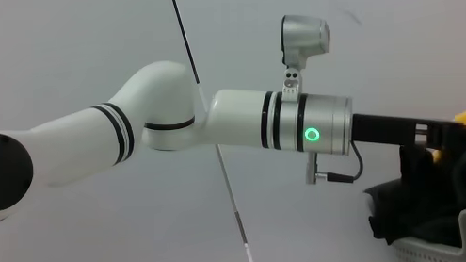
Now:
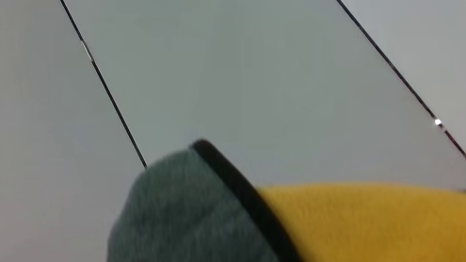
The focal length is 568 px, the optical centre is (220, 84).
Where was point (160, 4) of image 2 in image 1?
out of view
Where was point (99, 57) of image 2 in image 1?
out of view
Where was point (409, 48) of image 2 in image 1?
out of view
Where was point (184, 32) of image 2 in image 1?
out of view
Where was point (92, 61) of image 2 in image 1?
out of view
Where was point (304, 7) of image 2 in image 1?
out of view
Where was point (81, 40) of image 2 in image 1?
out of view
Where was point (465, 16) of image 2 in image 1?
out of view
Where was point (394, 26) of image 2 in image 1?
out of view
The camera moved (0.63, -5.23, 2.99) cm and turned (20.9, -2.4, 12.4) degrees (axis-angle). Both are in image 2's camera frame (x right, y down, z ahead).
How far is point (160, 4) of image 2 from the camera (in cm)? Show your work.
Same point in image 1: out of view, so can't triangulate
Depth ≈ 89.4 cm
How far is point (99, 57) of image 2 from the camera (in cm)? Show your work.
Same point in image 1: out of view, so can't triangulate
Depth ≈ 85.6 cm
